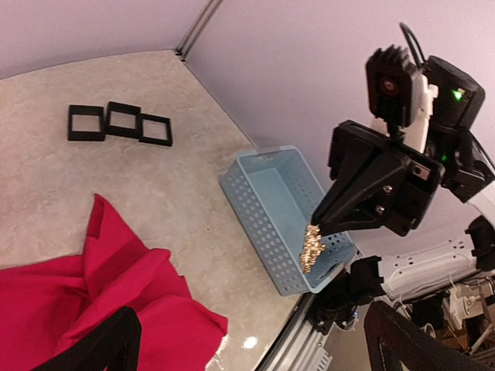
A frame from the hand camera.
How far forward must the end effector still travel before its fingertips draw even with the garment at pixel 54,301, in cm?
11.6
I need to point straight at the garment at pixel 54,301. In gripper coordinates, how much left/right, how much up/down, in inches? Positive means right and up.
(-9.9, -6.5)
